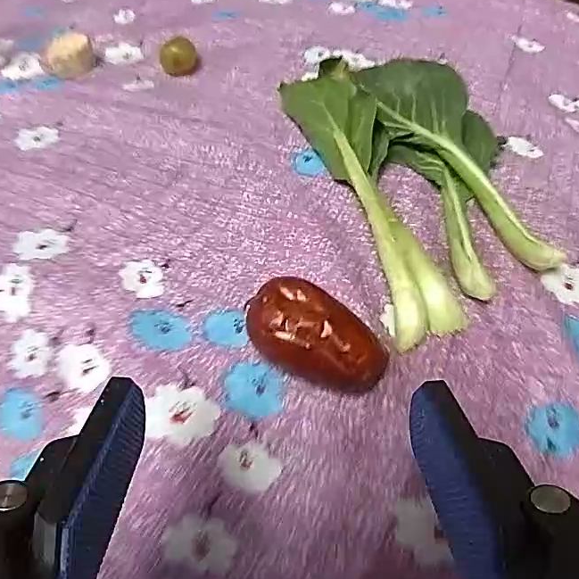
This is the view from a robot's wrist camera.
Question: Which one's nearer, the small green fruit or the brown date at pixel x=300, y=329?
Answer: brown date

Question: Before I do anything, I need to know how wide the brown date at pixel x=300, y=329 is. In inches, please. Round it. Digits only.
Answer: 1

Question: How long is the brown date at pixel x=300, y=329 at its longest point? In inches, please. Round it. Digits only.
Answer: 2

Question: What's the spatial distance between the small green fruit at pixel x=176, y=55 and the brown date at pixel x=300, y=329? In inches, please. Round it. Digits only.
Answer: 8

